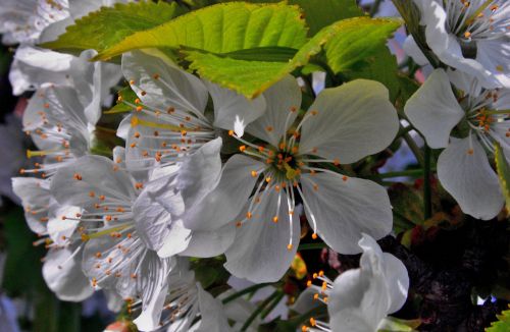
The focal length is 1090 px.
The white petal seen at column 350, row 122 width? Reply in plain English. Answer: Somewhere near 1.2 cm.
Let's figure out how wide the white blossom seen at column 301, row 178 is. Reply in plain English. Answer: Approximately 4.0 cm.
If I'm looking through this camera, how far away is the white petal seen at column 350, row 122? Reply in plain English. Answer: Around 17.8 cm.
